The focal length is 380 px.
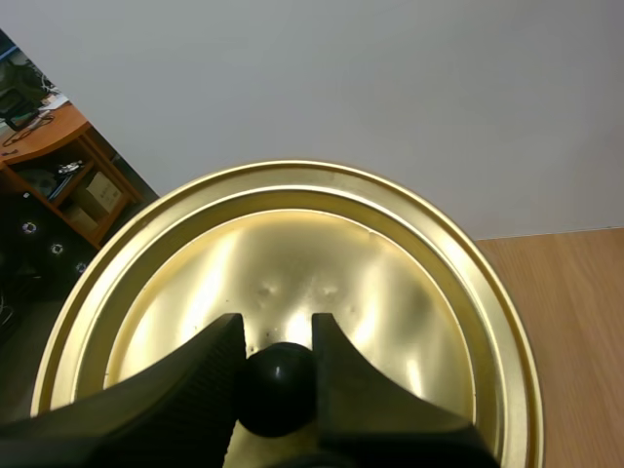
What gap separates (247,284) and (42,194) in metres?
2.47

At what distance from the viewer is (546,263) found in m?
0.48

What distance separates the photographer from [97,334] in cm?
14.1

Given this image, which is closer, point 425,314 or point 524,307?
point 425,314

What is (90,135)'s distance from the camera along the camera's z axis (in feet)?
7.55

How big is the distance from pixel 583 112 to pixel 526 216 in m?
0.15

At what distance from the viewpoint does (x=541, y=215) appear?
1.594ft

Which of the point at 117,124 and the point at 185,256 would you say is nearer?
the point at 185,256

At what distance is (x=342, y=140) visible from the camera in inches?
17.65

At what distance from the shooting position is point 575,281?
44.9 cm

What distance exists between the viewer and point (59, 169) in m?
2.29

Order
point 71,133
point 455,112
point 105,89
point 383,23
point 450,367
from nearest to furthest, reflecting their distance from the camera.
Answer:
point 450,367
point 383,23
point 455,112
point 105,89
point 71,133

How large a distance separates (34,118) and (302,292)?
263.5 centimetres

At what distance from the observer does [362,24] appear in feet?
1.14

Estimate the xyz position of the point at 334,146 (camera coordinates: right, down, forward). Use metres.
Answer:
(0.019, -0.104, 0.457)

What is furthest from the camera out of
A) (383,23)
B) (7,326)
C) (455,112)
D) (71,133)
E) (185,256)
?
(7,326)

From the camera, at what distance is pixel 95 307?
14.2cm

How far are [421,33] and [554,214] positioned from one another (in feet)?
0.97

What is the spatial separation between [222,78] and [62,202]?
2.29 metres

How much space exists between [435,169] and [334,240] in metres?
0.34

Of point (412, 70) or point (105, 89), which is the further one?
point (105, 89)

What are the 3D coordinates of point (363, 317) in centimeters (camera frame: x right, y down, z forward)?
(1.7, 3.2, 14.3)

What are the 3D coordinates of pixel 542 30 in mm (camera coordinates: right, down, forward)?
(194, -176, 325)
